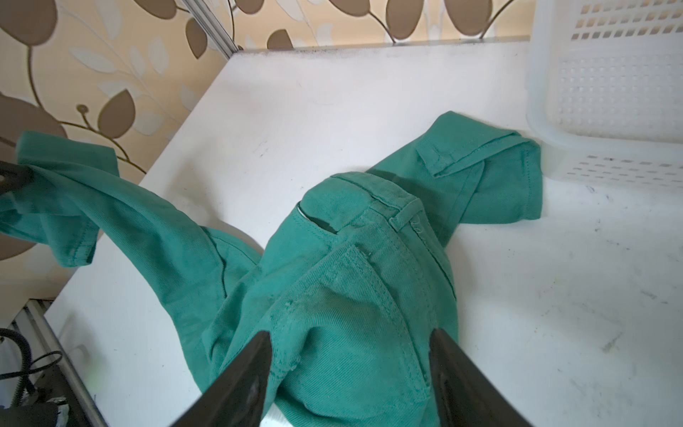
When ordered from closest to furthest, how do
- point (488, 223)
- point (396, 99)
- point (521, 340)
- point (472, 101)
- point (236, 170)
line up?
point (521, 340) < point (488, 223) < point (472, 101) < point (396, 99) < point (236, 170)

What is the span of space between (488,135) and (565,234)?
0.127 m

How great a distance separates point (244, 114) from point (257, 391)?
549 mm

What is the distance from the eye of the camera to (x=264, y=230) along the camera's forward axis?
1.226ft

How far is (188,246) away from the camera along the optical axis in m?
0.351

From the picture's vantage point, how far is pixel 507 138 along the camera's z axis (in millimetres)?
276

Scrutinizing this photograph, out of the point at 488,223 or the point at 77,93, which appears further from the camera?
the point at 77,93

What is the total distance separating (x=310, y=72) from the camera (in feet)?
1.679

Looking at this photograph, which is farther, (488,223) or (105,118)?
(105,118)

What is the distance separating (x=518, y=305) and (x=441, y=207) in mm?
119

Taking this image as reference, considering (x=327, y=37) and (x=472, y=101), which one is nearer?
(x=472, y=101)

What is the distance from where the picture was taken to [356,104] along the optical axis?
0.421 metres

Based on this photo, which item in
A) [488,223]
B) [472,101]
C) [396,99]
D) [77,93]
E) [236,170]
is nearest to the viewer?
[488,223]

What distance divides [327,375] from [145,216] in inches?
12.98

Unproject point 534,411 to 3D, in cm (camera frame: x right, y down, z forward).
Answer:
(15.5, 16.0, 19.9)

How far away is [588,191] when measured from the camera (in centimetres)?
25.0

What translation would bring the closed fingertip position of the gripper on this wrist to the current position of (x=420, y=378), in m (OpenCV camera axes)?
(0.053, 0.065, 0.078)

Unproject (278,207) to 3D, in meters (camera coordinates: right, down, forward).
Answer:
(-0.110, -0.001, 0.383)

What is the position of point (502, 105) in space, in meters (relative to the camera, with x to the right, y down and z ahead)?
(0.212, -0.131, 0.327)

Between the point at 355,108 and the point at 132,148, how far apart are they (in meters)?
0.604

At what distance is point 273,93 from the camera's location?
0.525 meters

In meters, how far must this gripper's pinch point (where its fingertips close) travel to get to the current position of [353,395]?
0.110

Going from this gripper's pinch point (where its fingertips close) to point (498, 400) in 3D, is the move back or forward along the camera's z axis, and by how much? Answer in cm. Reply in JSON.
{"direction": "back", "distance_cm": 3.3}

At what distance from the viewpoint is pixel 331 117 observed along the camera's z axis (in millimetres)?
429

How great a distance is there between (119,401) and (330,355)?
1.281 feet

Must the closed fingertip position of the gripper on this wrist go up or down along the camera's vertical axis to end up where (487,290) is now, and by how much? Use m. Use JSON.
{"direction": "down", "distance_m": 0.029}

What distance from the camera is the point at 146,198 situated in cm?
34.0
